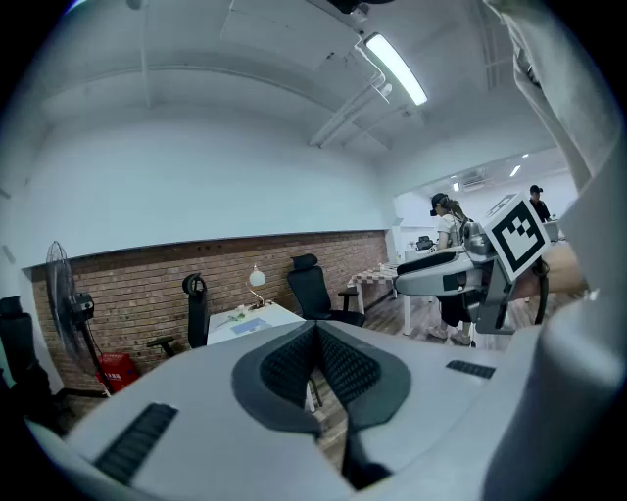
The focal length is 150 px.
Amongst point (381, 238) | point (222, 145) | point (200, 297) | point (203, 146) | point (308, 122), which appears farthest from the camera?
point (381, 238)

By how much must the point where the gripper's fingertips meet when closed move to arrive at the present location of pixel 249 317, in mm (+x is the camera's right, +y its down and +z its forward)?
(-516, 466, 917)

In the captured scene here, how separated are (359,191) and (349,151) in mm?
845

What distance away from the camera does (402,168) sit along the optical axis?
2.580 meters

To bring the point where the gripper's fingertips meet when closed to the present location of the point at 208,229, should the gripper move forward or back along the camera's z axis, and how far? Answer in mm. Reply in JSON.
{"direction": "forward", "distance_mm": 992}

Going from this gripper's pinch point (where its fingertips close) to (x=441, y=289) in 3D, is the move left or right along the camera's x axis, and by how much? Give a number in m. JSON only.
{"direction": "right", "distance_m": 0.134}

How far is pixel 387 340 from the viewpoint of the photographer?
7.4 cm

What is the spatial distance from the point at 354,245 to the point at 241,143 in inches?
82.70

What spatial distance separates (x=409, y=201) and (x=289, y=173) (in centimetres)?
360.4

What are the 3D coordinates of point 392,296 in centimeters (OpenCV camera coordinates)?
(164.0, 97.6, 287.0)

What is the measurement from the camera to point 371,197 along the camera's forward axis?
268.3 centimetres

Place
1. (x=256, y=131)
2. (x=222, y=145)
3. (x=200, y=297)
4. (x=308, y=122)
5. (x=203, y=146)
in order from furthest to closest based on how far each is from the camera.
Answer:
(x=308, y=122) > (x=256, y=131) > (x=222, y=145) > (x=203, y=146) > (x=200, y=297)

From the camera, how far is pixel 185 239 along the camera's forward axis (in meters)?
0.985

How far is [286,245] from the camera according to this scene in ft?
5.492

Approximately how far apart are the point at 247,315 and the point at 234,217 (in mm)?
862

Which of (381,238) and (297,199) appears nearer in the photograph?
(297,199)

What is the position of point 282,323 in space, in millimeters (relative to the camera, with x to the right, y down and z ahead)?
(-212, 475, 889)

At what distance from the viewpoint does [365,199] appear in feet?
8.335

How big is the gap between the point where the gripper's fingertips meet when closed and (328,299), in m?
1.645

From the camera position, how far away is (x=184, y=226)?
0.984 meters

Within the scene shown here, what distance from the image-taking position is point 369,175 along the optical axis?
2.754 meters

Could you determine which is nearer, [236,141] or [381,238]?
[236,141]

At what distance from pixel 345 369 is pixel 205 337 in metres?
1.082

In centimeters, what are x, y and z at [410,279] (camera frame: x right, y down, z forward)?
(11.6, 3.5, 15.9)

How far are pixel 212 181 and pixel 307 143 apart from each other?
143.3 cm

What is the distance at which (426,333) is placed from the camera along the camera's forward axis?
1.435 meters

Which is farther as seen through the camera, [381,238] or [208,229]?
[381,238]
